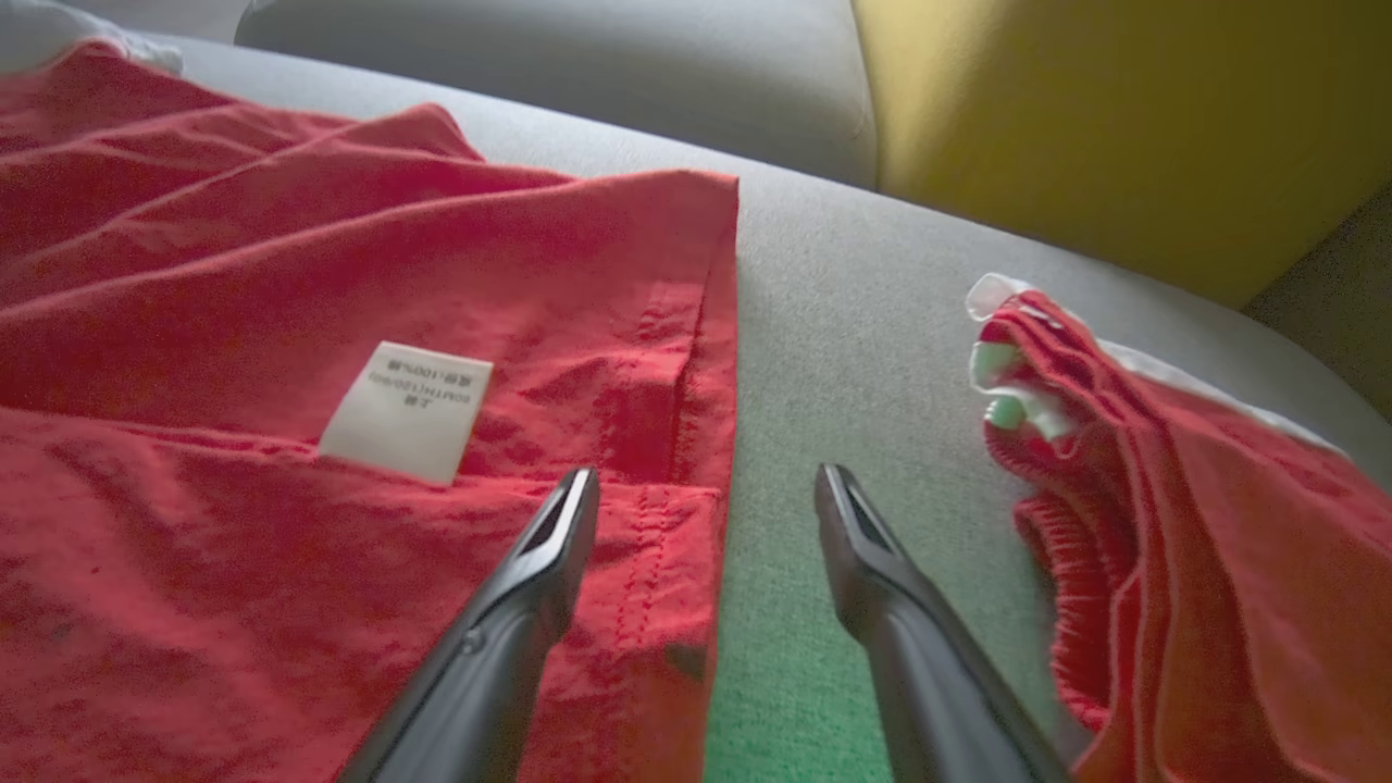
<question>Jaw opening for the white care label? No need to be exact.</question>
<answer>29 millimeters</answer>
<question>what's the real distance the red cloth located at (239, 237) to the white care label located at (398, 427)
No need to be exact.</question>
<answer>91 millimeters</answer>
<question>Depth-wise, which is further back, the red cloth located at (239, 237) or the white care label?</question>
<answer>the red cloth</answer>
